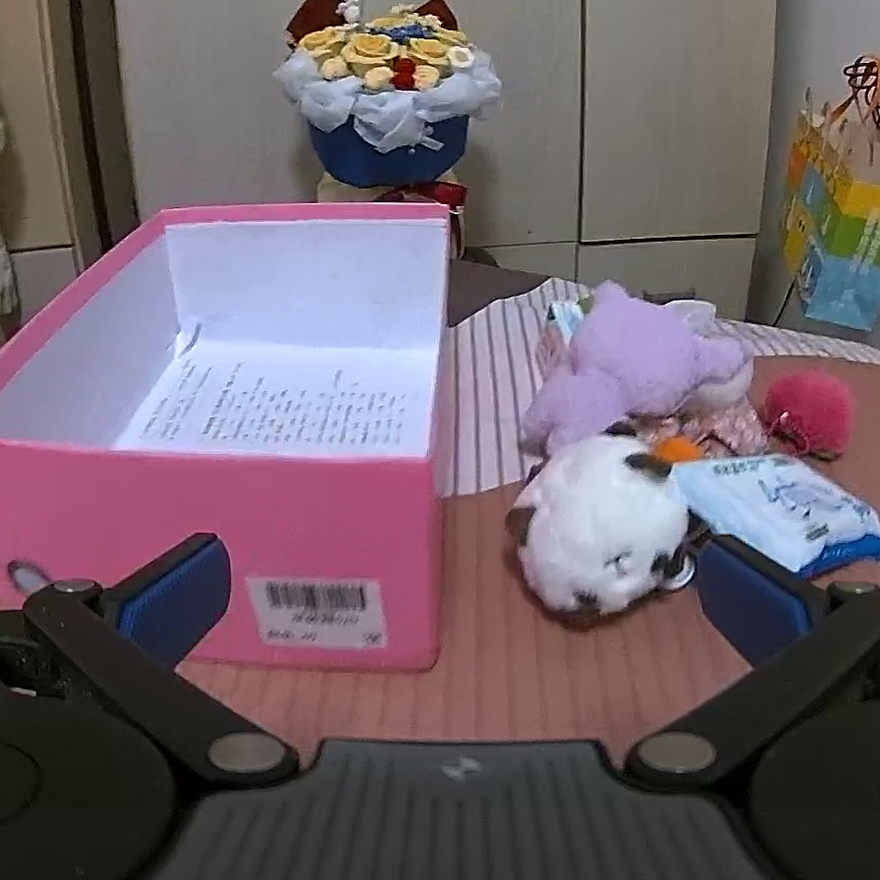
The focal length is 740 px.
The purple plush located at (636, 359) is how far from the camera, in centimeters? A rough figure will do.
38 cm
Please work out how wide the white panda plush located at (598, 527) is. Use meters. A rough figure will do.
0.07 m
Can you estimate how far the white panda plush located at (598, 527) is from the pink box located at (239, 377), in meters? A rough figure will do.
0.30 m
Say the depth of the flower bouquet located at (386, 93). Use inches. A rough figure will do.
31 in
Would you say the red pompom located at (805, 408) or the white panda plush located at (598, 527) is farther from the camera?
the red pompom
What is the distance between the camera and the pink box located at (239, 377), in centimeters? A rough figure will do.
49 cm
